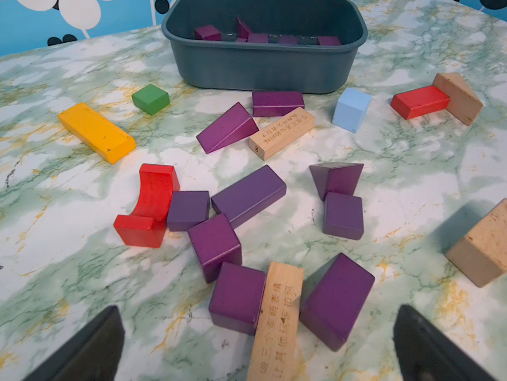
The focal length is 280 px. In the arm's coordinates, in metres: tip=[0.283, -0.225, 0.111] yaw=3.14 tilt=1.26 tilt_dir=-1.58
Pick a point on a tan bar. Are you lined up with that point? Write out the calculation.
Tan bar: pixel (275, 337)
Spot straight below the gripper: (249, 375)
Gap right in the image ≈ 0.016 m
Gap up in the image ≈ 0.018 m
Image right, in the arm's axes = (cos(yaw), sin(yaw)) = (cos(3.14), sin(3.14)) = (-1.000, 0.002)
Image up, in the arm's axes = (-sin(yaw), cos(yaw)) = (-0.002, -1.000)
Move = gap right × image right + gap up × image up = 0.016 × (-1.000, 0.002) + 0.018 × (-0.002, -1.000) = (-0.016, -0.018) m
New position = tip + move = (0.283, -0.225) + (-0.016, -0.018) = (0.267, -0.243) m
Length of the move = √((-0.016)² + (-0.018)²) = 0.024 m
Lined up (within 0.02 m)? 0.024 ≥ 0.02, so no
